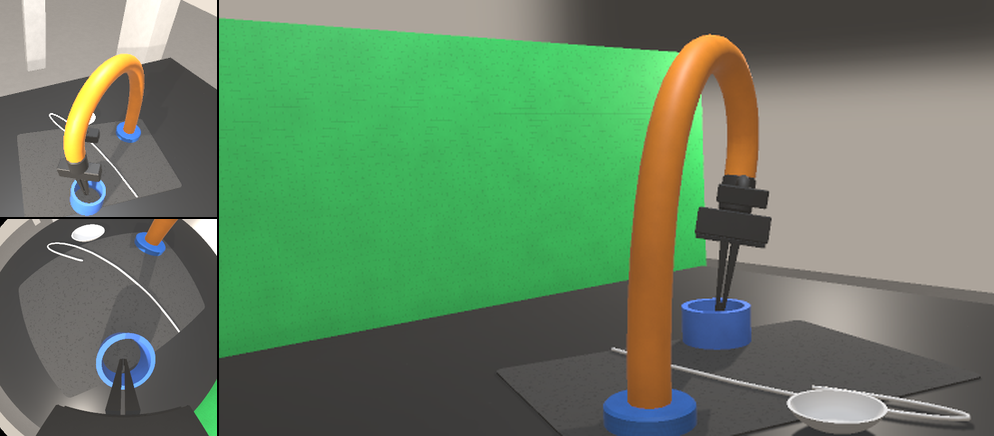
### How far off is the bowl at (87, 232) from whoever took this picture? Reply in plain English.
The camera depth at the bowl at (87, 232) is 7.3 inches.

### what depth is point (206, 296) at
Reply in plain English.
Looking through the camera, point (206, 296) is about 7.9 inches away.

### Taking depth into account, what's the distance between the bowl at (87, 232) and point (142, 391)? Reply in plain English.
Going straight from the bowl at (87, 232) to point (142, 391) covers 17.3 inches.

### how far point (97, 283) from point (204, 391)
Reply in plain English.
Measured in 3D, the distance from point (97, 283) to point (204, 391) is 20.6 inches.

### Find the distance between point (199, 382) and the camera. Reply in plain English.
The camera sees point (199, 382) at a depth of 7.5 inches.

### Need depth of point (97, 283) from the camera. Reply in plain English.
The distance from the camera to point (97, 283) comes out to 7.3 inches.

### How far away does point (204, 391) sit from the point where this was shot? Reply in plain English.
The z-distance from the camera to point (204, 391) is 7.6 inches.

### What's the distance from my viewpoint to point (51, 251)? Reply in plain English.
The camera depth at point (51, 251) is 7.3 inches.

